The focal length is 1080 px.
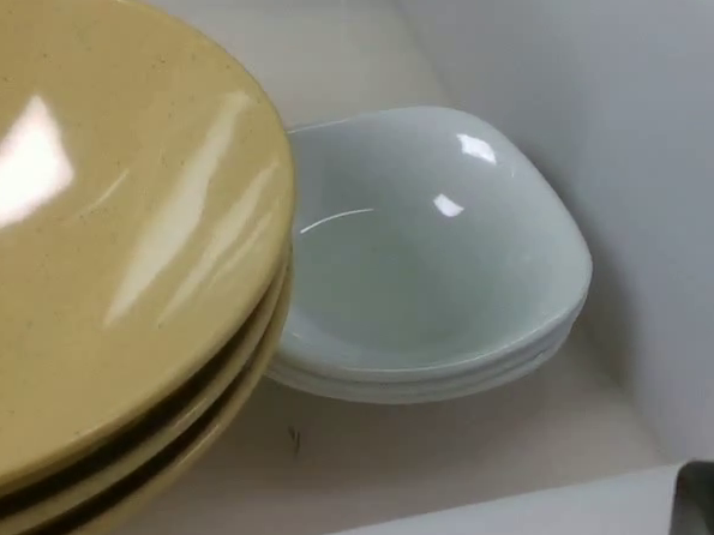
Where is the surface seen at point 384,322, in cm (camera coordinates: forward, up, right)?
(39.5, -2.0, 1.0)

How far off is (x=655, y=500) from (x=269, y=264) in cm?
12.7

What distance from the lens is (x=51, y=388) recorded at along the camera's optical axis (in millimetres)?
329

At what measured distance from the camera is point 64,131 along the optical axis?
371 millimetres

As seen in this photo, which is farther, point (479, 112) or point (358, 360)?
point (479, 112)

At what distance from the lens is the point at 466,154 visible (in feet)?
1.37

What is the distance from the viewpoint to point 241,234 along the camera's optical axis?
304 millimetres

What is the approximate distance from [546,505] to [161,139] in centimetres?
20.9

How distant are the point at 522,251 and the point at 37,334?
0.17 meters

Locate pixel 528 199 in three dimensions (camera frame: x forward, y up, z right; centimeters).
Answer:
(39.9, 2.5, 6.3)

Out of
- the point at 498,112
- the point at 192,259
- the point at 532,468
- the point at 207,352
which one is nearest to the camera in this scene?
the point at 207,352

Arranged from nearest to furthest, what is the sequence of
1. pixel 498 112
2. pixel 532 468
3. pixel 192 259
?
pixel 192 259
pixel 532 468
pixel 498 112

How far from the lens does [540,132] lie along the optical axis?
0.44m

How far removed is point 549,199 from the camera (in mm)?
396

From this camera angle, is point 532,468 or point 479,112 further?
point 479,112

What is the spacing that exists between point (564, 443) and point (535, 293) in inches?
2.19

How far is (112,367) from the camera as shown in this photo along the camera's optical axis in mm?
303

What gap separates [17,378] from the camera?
339 mm

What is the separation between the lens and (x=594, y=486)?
0.627 ft

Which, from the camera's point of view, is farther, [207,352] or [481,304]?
[481,304]

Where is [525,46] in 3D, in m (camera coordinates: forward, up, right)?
(0.446, 0.091, 0.069)

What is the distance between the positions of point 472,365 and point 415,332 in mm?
50

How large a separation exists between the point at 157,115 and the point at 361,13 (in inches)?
9.97
